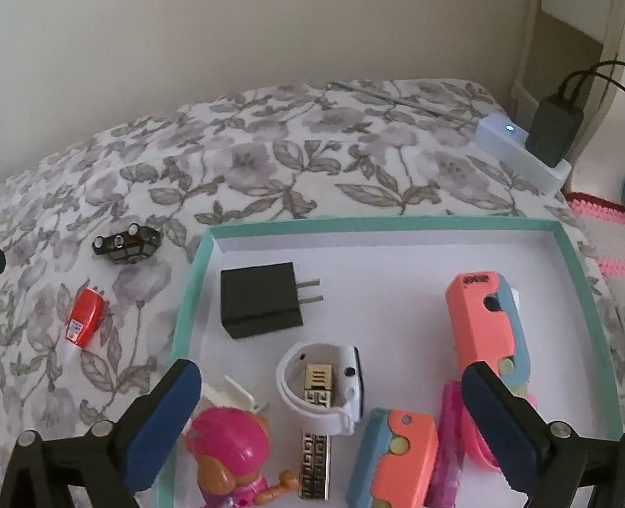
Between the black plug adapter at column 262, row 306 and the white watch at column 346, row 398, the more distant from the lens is the black plug adapter.
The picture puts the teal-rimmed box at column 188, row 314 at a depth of 20.3 centimetres.
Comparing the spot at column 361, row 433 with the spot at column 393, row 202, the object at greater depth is the spot at column 393, row 202.
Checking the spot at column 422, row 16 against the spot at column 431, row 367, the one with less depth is the spot at column 431, row 367.
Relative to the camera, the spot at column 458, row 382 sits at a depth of 16.7 centimetres.
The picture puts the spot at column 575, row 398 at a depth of 14.6 centimetres.
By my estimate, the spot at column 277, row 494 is 12.7 centimetres from the camera.
